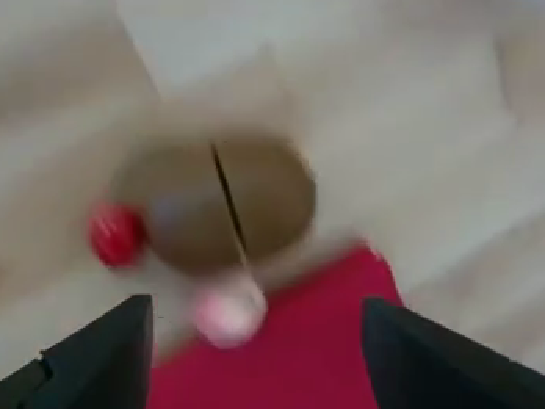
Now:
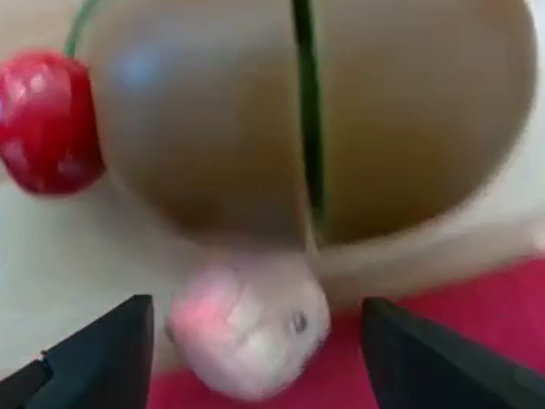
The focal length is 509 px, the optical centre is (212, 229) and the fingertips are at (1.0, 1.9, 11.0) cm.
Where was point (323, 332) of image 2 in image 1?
[263, 303]
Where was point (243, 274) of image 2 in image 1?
[223, 286]
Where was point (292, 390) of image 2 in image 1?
[259, 335]
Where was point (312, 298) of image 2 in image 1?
[252, 287]
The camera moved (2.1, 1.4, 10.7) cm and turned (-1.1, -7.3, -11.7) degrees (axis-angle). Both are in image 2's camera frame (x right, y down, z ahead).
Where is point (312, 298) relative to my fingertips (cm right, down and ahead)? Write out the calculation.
Match in image 1: (252, 287)
Lens distortion: small
Without the rotation = (252, 287) rotated by (1.1, 7.3, 11.7) degrees = (306, 292)
Disparity in x = 306 - 312 = -6 px, too small to triangulate
Depth by eye ≈ 9.9 cm
Right of the camera = (x - centre x) × depth / focal length = (312 - 212) × 9.9 / 509 = 1.9 cm
Down from the camera = (y - centre y) × depth / focal length = (298 - 229) × 9.9 / 509 = 1.3 cm
Offset = (right, down, depth) - fingertips = (1.9, 1.3, 9.9) - (1.0, 1.9, 11.0) = (0.9, -0.6, -1.1) cm
Between the fingers? yes
